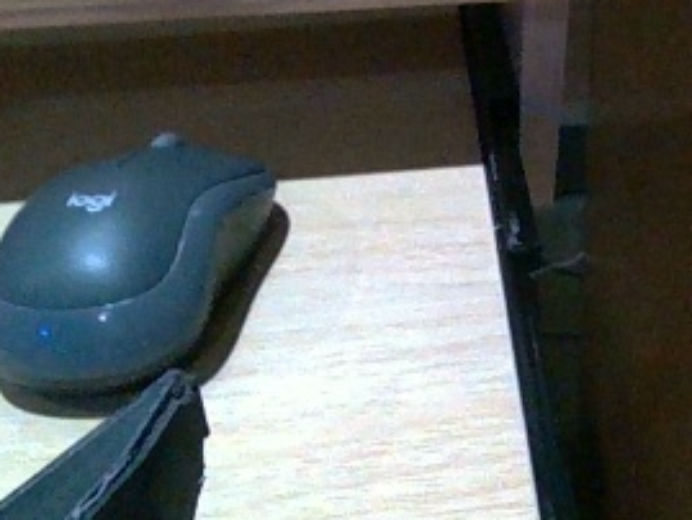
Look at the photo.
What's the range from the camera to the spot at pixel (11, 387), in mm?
259
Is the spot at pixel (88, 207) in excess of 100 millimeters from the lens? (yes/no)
yes
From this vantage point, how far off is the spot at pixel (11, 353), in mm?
239
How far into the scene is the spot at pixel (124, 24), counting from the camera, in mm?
312
